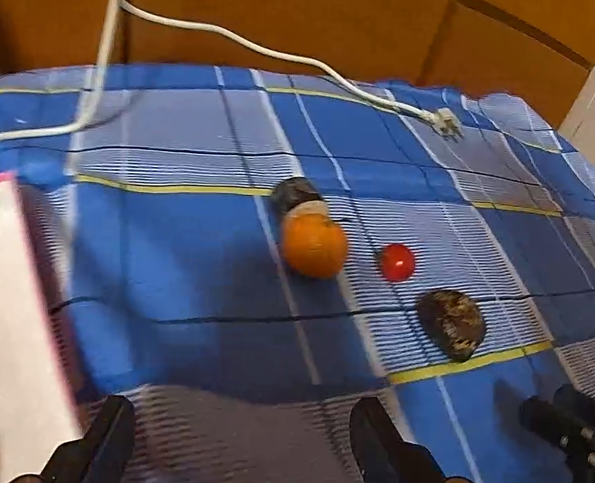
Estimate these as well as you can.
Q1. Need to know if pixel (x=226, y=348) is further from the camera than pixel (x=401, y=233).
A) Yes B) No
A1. B

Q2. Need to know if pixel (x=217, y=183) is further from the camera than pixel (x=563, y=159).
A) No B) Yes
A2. A

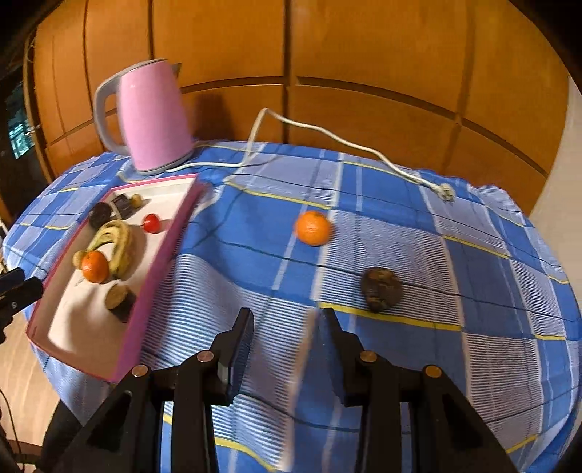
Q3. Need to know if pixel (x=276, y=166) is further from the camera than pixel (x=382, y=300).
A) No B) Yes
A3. B

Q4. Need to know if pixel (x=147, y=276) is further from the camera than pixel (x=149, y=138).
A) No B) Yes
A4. A

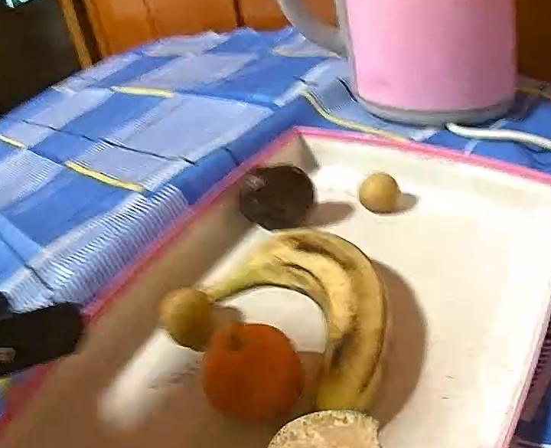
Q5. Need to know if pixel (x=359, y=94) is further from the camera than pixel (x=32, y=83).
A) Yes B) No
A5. B

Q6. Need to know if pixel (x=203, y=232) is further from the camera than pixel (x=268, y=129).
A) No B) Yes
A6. A

